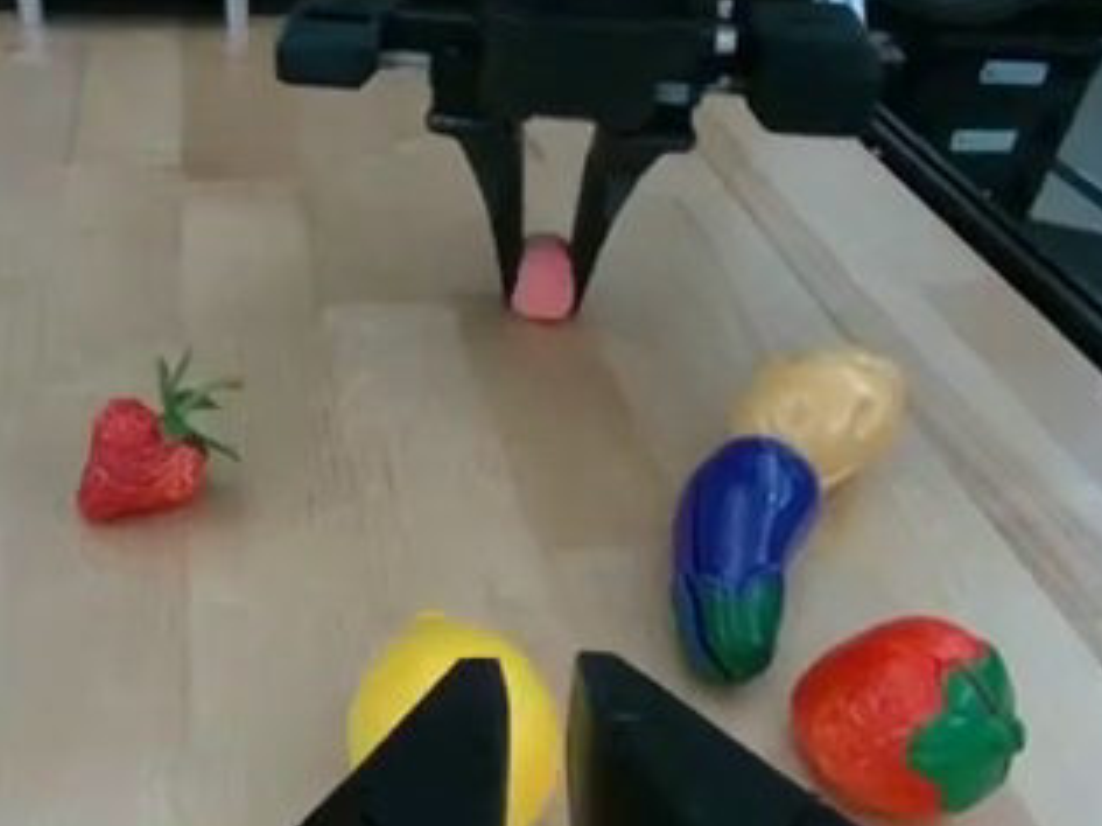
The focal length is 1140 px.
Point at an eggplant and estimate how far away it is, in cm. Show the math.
Location: (746, 509)
Opposite edges: (674, 538), (785, 573)
Size in the image = sqrt((785 - 674)**2 + (573 - 538)**2) = 116 px
Actual size ~ 2.9 cm
Depth = focal length * actual size / size in the image = 1140 * 2.9 / 116 = 28.5 cm
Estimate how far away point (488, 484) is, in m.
0.332
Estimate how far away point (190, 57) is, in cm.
56.4
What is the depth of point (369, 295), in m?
0.407
